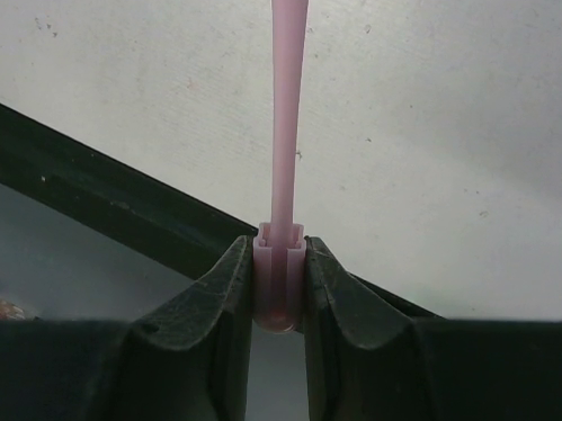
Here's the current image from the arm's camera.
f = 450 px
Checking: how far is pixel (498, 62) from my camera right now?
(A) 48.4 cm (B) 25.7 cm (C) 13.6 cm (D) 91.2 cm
B
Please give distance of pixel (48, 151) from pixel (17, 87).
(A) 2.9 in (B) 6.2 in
A
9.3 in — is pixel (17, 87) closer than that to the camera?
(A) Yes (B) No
B
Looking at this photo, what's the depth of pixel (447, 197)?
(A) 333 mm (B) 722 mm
A
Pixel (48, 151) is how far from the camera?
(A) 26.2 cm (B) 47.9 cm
B
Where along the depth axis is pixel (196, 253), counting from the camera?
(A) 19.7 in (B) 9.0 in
A
